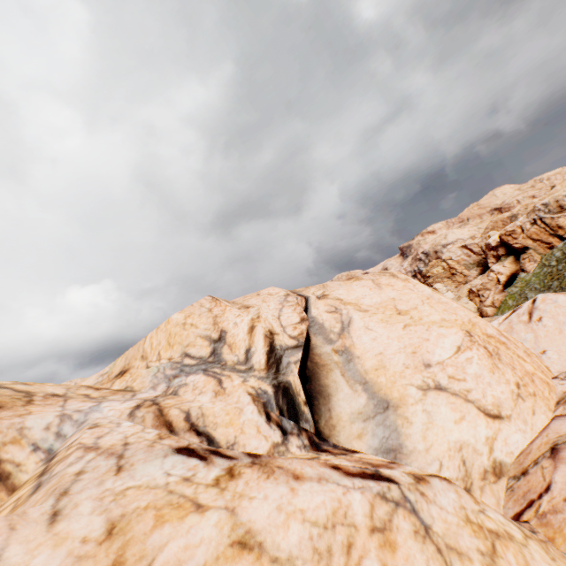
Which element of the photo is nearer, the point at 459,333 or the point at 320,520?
the point at 320,520

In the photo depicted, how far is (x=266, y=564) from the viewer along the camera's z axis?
2766mm

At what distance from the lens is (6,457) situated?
399cm

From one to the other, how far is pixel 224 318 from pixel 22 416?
4.90 meters

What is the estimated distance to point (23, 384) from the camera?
5.77 metres

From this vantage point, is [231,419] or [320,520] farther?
[231,419]

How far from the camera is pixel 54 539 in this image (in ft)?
8.80

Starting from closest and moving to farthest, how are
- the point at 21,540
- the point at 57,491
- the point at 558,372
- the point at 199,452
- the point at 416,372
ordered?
the point at 21,540
the point at 57,491
the point at 199,452
the point at 416,372
the point at 558,372

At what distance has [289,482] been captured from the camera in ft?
12.4

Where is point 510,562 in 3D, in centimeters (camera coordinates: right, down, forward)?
(270, 331, 335)

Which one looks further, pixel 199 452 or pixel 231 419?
pixel 231 419

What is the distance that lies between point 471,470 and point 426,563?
5.67 meters

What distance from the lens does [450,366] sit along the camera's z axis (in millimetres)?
9445

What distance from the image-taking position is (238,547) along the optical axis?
111 inches

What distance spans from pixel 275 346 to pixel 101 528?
568 cm

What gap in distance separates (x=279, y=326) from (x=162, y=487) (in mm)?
6175

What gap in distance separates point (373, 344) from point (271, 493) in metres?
7.57

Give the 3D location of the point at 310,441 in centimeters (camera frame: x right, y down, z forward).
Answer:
(61, 347, 619)

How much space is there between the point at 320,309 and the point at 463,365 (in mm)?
5312

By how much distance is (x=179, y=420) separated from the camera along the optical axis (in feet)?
18.3

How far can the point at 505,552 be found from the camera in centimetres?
346

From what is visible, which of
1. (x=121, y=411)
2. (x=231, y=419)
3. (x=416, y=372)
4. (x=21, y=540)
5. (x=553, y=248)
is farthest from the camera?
(x=553, y=248)

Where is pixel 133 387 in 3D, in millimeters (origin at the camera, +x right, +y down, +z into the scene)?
(-3653, 2569, 6938)
